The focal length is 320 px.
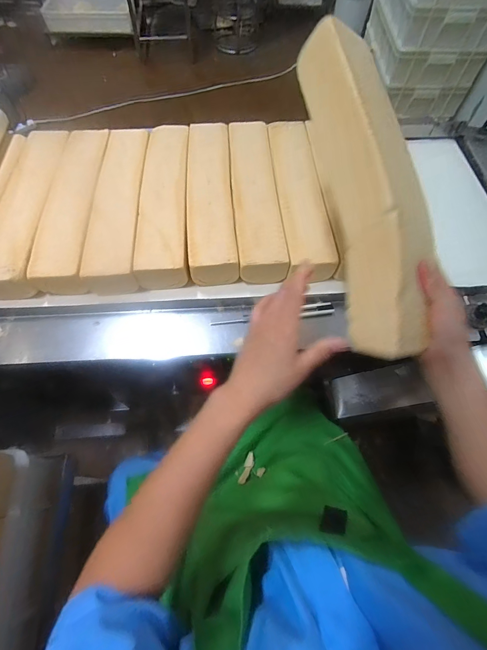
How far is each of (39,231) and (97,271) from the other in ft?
0.460

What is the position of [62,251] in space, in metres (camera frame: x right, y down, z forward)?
(-0.281, -0.113, 0.494)

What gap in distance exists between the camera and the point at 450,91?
1.458 metres

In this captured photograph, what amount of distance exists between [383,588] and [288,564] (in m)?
0.075

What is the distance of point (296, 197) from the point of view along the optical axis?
21.18 inches

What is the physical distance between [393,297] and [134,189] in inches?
18.26

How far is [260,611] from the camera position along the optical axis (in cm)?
25.5

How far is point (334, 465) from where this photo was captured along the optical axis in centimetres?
54.3

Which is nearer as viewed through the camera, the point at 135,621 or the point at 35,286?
the point at 135,621

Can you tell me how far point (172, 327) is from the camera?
1.694 ft

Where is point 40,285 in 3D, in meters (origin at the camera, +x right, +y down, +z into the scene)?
(-0.313, -0.061, 0.492)

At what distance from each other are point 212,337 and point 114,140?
0.431 metres

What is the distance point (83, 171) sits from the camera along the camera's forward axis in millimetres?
569

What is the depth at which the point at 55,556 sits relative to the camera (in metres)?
0.560

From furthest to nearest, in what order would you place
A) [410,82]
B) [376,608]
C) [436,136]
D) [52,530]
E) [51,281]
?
[410,82] → [436,136] → [52,530] → [51,281] → [376,608]

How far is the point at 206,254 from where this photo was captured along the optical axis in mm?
490

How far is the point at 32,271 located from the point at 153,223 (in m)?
0.194

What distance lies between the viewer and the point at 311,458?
0.554 meters

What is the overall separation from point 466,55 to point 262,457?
1798mm

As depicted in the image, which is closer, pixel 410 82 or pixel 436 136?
pixel 436 136

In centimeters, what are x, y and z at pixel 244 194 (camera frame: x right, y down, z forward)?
(0.2, -22.7, 55.5)

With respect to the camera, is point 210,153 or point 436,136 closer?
point 210,153

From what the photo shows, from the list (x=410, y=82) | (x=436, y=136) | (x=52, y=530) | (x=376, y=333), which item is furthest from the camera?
(x=410, y=82)
